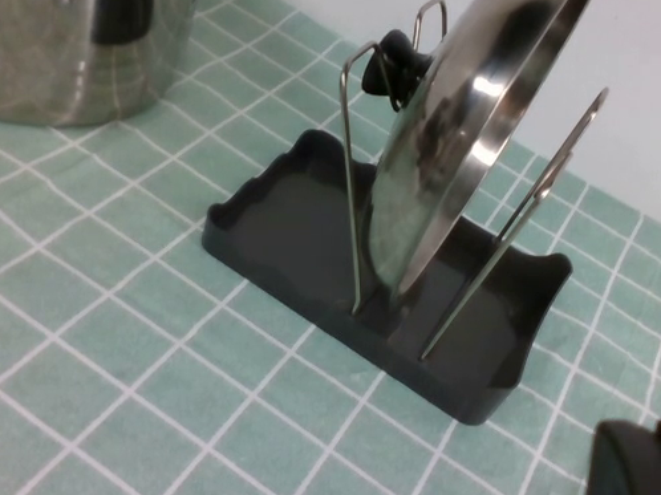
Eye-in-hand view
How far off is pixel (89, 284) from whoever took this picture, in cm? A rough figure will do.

43

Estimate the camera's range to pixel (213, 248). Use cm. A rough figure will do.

47

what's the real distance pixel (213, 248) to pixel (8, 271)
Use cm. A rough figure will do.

11

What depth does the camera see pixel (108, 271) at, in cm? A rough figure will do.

44

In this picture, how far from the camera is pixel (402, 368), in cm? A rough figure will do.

44

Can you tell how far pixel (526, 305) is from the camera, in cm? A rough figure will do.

53

